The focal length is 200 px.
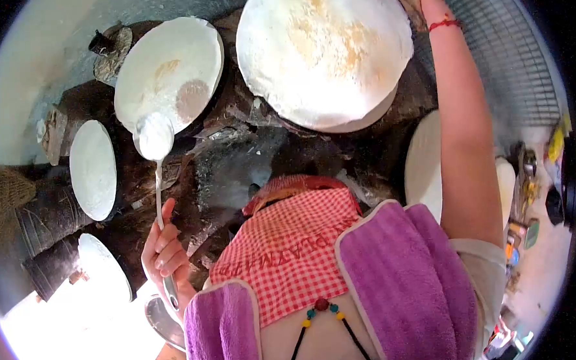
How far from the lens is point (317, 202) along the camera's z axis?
312mm

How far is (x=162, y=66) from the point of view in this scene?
39.7cm

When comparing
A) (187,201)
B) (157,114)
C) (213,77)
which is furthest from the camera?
(187,201)

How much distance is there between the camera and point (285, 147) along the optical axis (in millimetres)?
1290

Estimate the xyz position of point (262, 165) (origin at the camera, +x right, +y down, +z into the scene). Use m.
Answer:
(-0.165, -0.096, 1.310)

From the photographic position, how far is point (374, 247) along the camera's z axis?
199 millimetres

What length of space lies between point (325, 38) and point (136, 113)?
0.520 m

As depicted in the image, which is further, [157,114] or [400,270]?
[157,114]

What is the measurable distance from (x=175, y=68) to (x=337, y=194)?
49.5 cm

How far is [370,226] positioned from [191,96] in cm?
47.3

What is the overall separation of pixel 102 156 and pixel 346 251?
72.0 centimetres

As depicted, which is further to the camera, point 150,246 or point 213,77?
point 213,77

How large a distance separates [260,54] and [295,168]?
0.965 metres

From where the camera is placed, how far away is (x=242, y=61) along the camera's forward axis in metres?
0.413

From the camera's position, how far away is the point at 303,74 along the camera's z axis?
1.270 feet

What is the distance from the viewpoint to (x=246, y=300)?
0.610 ft

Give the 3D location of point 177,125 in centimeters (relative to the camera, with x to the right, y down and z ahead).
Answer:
(-27.7, -14.0, 43.6)

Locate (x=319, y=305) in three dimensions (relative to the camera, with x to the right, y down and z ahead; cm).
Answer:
(3.3, 12.3, 16.6)

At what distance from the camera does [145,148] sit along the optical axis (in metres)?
0.321

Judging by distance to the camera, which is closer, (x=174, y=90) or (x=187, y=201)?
(x=174, y=90)

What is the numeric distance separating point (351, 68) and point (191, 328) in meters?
0.500

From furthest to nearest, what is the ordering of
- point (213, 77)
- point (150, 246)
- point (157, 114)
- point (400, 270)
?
point (213, 77) > point (157, 114) > point (150, 246) > point (400, 270)

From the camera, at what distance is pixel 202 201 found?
1.306m
